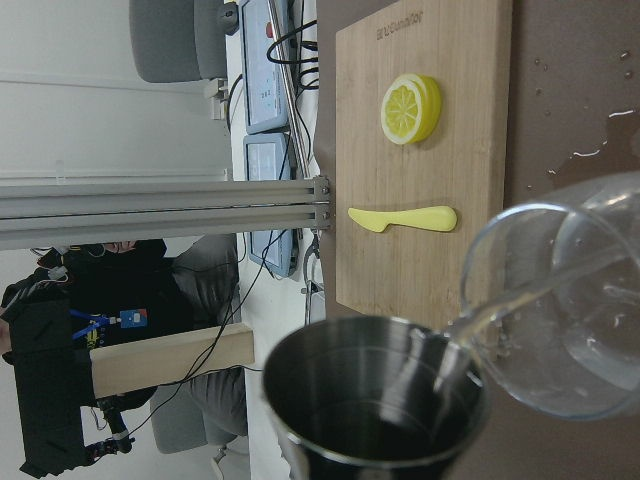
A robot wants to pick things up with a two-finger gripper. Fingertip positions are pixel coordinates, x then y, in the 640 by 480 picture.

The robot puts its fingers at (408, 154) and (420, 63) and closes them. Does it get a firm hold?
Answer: Yes

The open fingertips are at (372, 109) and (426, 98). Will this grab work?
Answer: No

